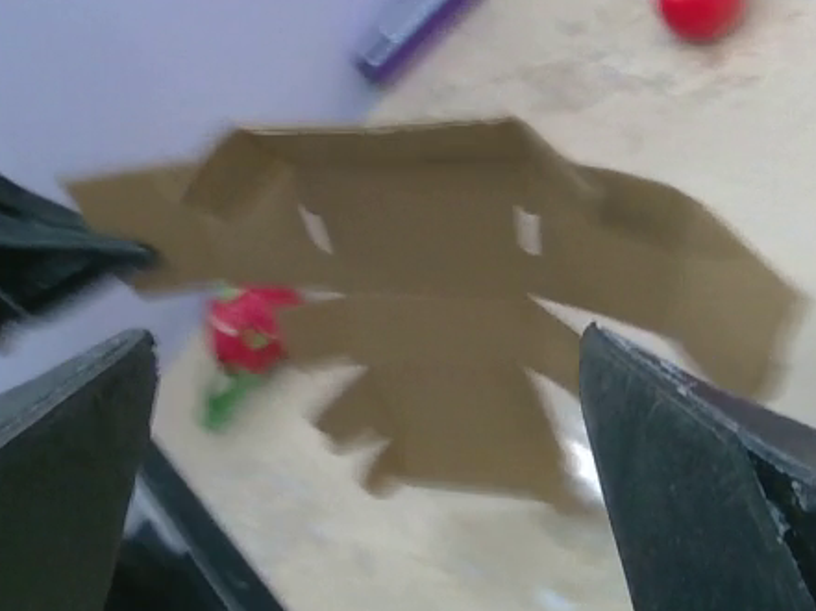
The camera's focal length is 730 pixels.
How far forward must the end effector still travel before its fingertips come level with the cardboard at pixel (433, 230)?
12.7 cm.

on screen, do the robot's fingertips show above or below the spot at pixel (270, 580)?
Above.

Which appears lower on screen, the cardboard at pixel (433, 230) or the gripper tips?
The gripper tips.

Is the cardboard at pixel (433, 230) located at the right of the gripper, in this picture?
Yes.

